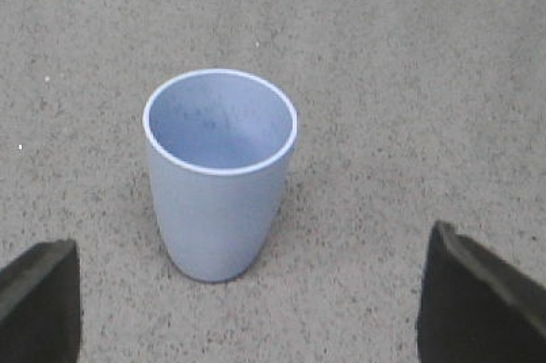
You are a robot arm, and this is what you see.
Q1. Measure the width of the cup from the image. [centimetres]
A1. 6.8

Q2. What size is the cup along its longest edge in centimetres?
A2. 12.0

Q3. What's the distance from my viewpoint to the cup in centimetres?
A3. 38.1

